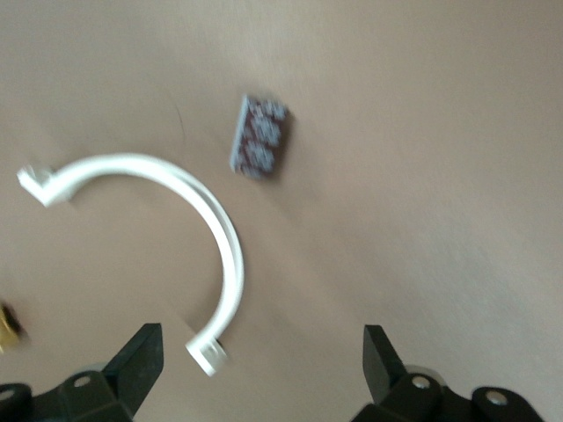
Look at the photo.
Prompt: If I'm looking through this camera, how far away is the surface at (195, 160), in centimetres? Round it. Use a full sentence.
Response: The depth of the surface at (195, 160) is 25 cm.

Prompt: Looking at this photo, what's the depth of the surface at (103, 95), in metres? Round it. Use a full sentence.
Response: The surface at (103, 95) lies at roughly 0.24 m from the camera.

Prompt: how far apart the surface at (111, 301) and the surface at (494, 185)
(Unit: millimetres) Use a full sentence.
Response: The distance separating the surface at (111, 301) and the surface at (494, 185) is roughly 304 mm.

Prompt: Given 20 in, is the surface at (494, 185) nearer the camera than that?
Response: yes

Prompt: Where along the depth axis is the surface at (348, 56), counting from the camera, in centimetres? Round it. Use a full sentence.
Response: In camera coordinates, the surface at (348, 56) has a depth of 22 cm.

